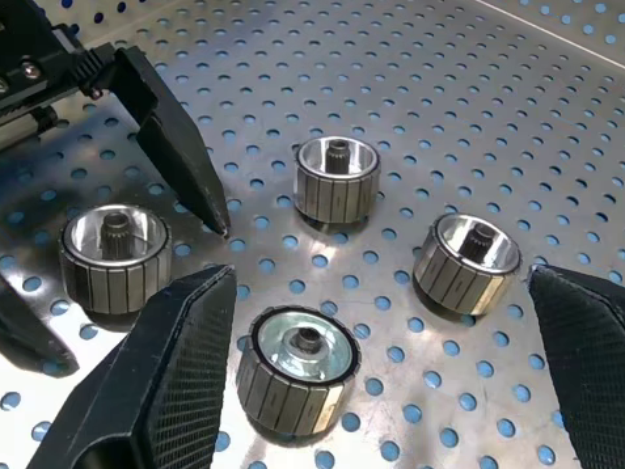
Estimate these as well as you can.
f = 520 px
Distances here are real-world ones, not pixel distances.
- How far off is the spot at pixel (384,223) from the spot at pixel (490,254)?
- 5.1 cm.
- nearer the camera? the spot at pixel (384,223) or the spot at pixel (490,254)
- The spot at pixel (490,254).
- What's the z-distance of the spot at pixel (47,54) from the camera?
- 15.8 cm.
